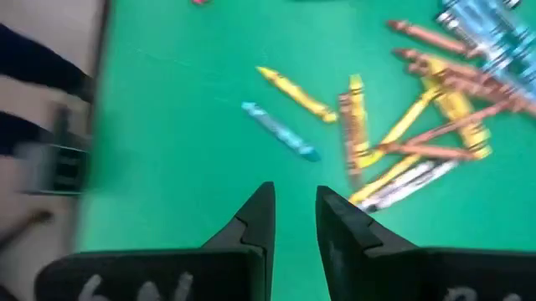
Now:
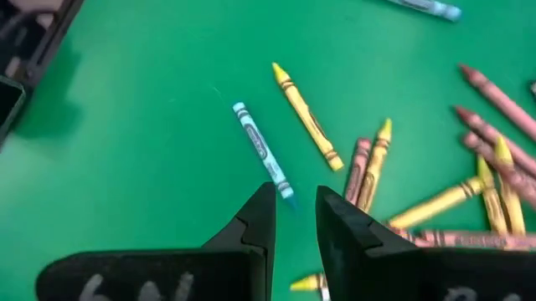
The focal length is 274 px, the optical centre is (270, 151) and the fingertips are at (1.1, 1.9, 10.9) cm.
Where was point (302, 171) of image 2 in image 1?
[308, 132]
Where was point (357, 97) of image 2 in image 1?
[326, 67]
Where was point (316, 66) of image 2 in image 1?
[291, 57]
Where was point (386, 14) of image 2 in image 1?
[323, 6]
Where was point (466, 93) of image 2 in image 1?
[396, 38]
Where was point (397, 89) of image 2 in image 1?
[350, 52]
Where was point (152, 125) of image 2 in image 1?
[189, 142]
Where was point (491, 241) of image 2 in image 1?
[449, 127]
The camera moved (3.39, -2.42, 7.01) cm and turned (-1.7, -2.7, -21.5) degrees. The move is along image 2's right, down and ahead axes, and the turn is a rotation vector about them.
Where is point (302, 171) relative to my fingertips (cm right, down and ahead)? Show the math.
Same point in image 1: (308, 132)
Lens distortion: small
With the camera's turn undone = (308, 132) rotated by (1.7, 2.7, 21.5) degrees = (327, 142)
Shift in y = 142 - 171 = -29 px
Pixels from centre = 142 - 151 = -9 px
Depth = (focal length × move down - pixels from centre × move ahead) / shift = (274 × (-2.42) - (-9) × 7.01) / (-29) = (-663.08 - (-63.09)) / (-29) = -599.99 / (-29) = 20.7 cm
Right of the camera = (x - centre x) × depth / focal length = (302 - 270) × 20.7 / 274 = 2.4 cm
Down from the camera = (y - centre y) × depth / focal length = (171 - 151) × 20.7 / 274 = 1.5 cm
Offset = (right, down, depth) - fingertips = (2.4, 1.5, 20.7) - (1.1, 1.9, 10.9) = (1.3, -0.4, 9.8) cm
Between the fingers? no
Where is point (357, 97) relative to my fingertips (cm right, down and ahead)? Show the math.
Same point in image 1: (326, 67)
Lens distortion: small
With the camera's turn undone = (326, 67) rotated by (1.7, 2.7, 21.5) degrees = (369, 87)
Shift in x = 369 - 357 = 12 px
Pixels from centre = 369 - 270 = 99 px
Depth = (focal length × move right - pixels from centre × move ahead) / shift = (274 × 3.39 - 99 × 7.01) / 12 = (928.86 - 693.99) / 12 = 234.87 / 12 = 19.6 cm
Right of the camera = (x - centre x) × depth / focal length = (357 - 270) × 19.6 / 274 = 6.2 cm
Down from the camera = (y - centre y) × depth / focal length = (97 - 151) × 19.6 / 274 = -3.9 cm
Offset = (right, down, depth) - fingertips = (6.2, -3.9, 19.6) - (1.1, 1.9, 10.9) = (5.1, -5.8, 8.7) cm
Between the fingers? no
